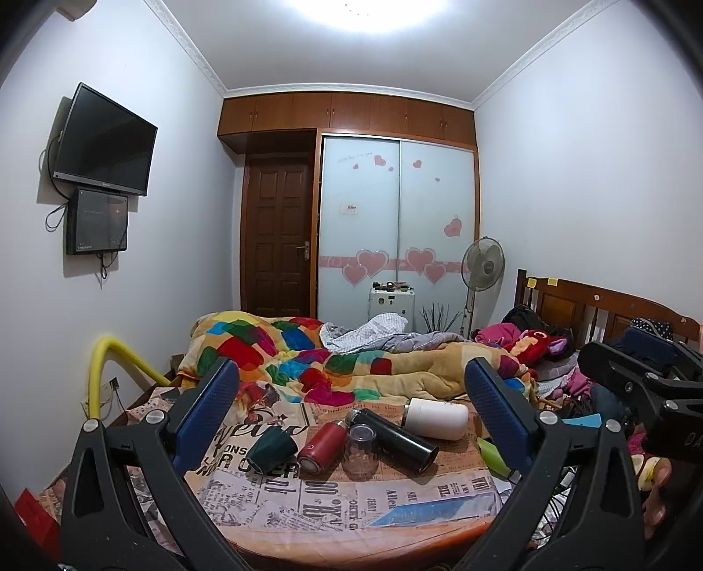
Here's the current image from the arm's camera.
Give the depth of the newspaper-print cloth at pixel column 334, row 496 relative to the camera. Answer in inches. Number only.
14.2
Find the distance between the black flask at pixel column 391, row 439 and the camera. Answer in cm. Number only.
45.1
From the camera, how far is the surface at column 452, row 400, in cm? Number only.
80.8
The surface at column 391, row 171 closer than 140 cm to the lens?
No
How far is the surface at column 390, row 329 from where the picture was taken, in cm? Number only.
123.2
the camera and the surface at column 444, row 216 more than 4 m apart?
No
